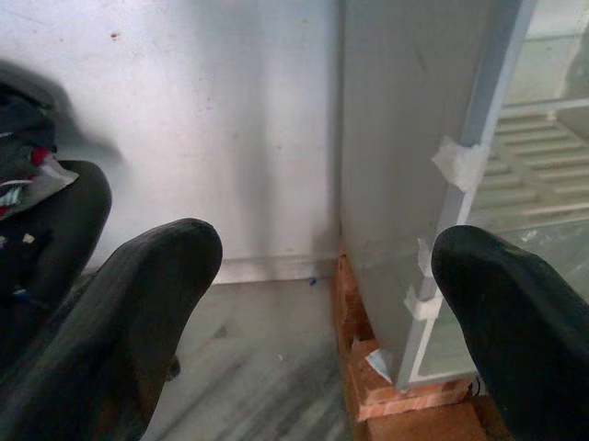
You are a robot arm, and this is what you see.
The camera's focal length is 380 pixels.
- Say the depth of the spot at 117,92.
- about 0.713 metres
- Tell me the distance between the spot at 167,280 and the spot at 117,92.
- about 0.755 metres
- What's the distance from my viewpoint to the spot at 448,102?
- about 0.303 metres
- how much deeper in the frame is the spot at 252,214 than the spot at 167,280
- about 0.835 metres
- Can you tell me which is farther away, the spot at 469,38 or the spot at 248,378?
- the spot at 248,378
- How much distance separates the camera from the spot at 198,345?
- about 0.914 metres
